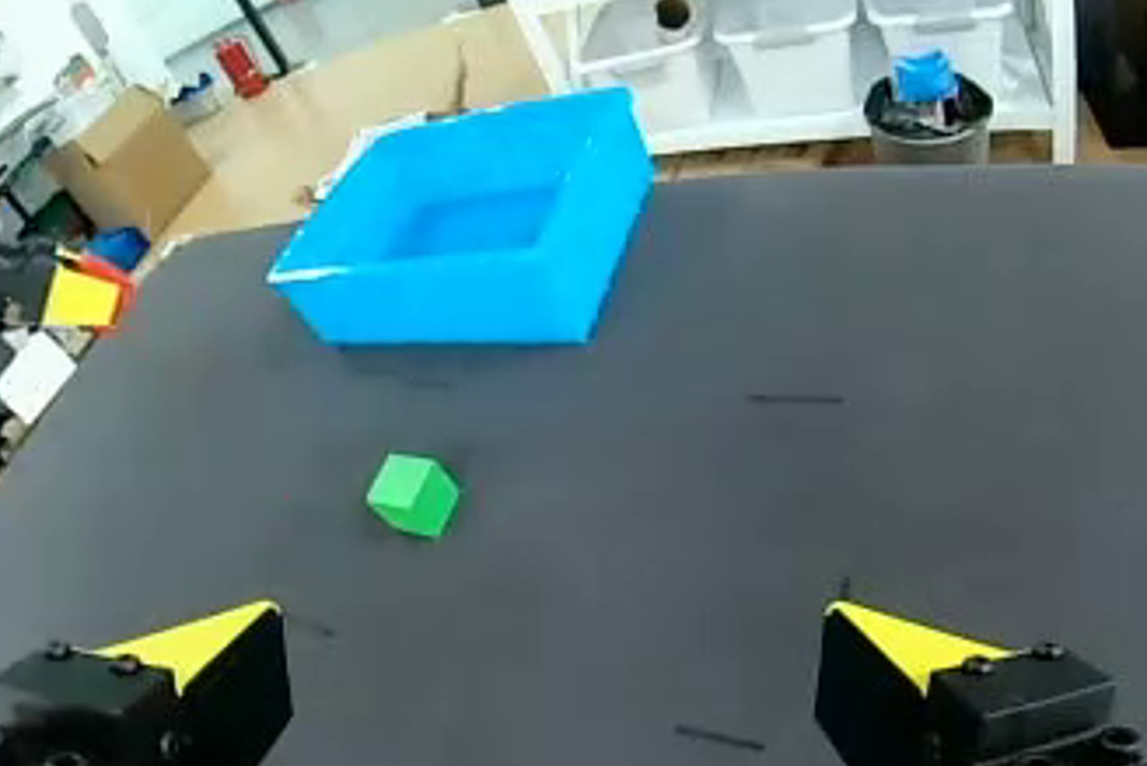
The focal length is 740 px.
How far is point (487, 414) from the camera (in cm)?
41.1
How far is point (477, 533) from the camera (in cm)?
35.7
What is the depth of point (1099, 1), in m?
1.16
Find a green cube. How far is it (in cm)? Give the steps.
Location: (410, 491)
Opposite edges: (376, 478), (456, 512)
Span in the image = √((456 - 376)² + (512 - 478)²) = 87 px
Real span ≈ 4.4 cm
Distance from the camera = focal length × real span / span in the image = 740 × 4.4 / 87 = 37.4 cm
